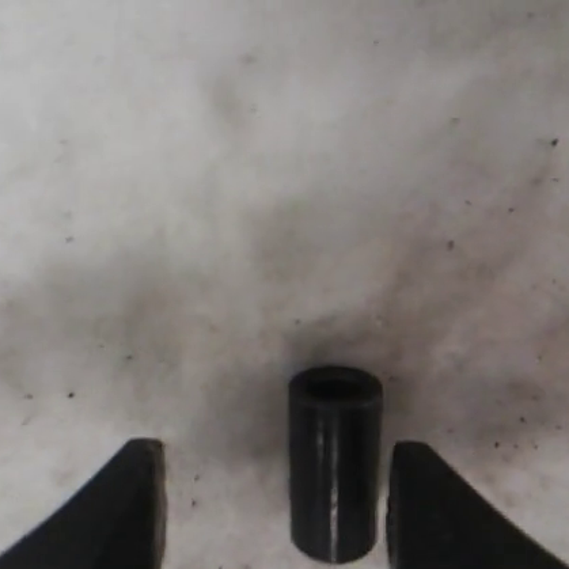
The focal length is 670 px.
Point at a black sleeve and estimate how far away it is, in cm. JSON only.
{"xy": [336, 463], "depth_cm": 12.1}
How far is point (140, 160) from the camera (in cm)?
12.2
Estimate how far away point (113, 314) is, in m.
0.131
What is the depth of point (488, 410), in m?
0.144
